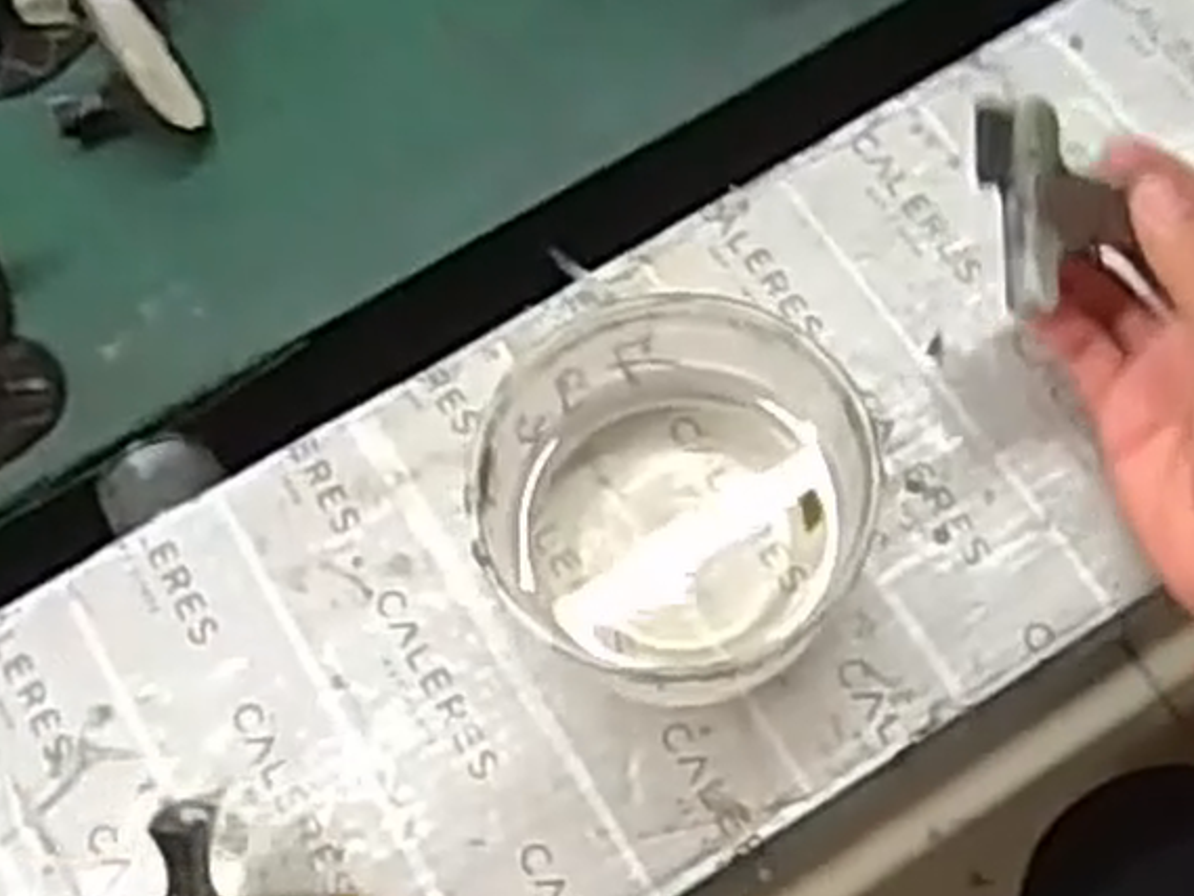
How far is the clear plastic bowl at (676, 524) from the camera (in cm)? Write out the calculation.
Opposite edges: (681, 291), (681, 707)
True size ≈ 12.9 cm
Size in the image = 707 - 291 = 416 px
Focal length ≈ 1600 px
Distance = focal length × true size / size in the image = 1600 × 12.9 / 416 = 49.6 cm
